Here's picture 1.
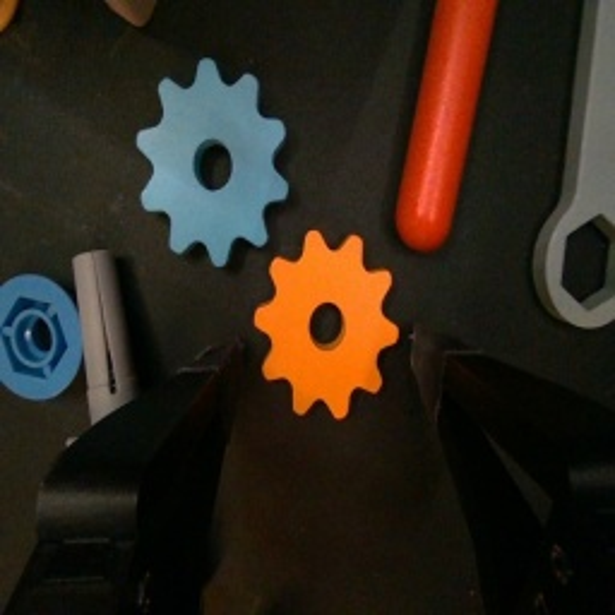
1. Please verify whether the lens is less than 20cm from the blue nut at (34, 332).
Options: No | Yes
Yes
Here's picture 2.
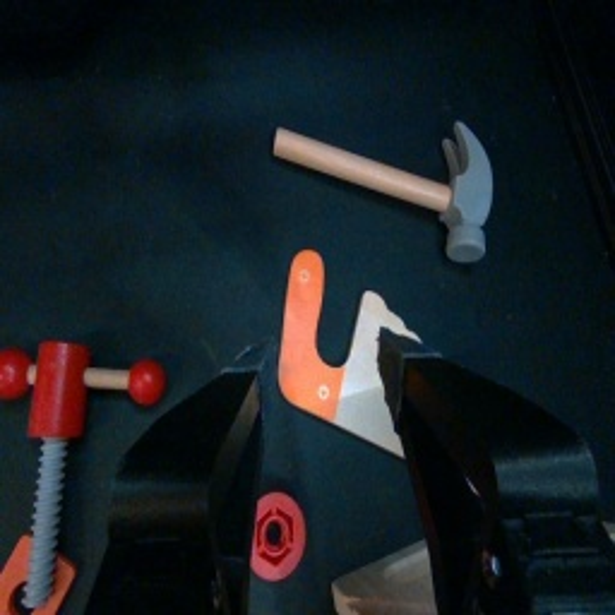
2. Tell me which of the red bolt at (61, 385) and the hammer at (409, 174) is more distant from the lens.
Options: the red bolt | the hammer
the hammer
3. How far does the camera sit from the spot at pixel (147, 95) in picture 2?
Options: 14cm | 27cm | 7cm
27cm
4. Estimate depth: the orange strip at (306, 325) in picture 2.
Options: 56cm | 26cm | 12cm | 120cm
26cm
